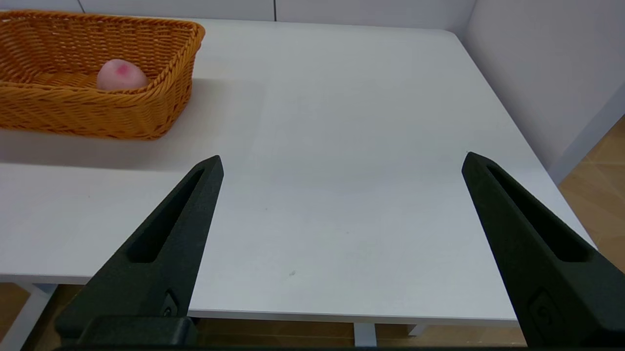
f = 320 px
### Estimate how far the surface at (506, 37) lies from the surface at (194, 129) in the physical scene.
19.4 inches

### How far would I have to move to get from the surface at (510, 155) to the surface at (380, 192) in a straight line?
6.7 inches

### How far is the surface at (564, 150) located from the surface at (182, 117)?
18.5 inches

### Estimate how far from the lens the surface at (564, 150) is.
14.4 inches

### Which is farther away in this picture, the surface at (506, 37) or the surface at (182, 117)?
the surface at (506, 37)

### What distance separates the surface at (380, 192) from the camera?
12.8 inches

### Is the surface at (194, 129) or is the surface at (196, 19) the farther one from the camera?
the surface at (196, 19)

